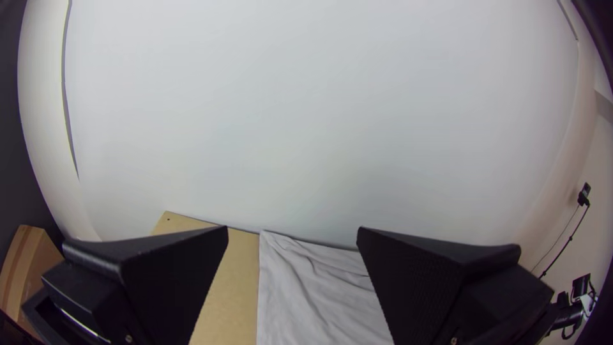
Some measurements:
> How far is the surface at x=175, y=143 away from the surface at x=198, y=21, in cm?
25.7 cm.
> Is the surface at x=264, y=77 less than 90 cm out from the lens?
Yes.
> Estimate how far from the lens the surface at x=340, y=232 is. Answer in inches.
22.2 in.
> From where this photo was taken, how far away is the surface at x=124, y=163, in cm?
45.2 cm.
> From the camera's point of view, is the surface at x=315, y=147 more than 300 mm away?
Yes.
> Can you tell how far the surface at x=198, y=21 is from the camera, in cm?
29.8 cm.
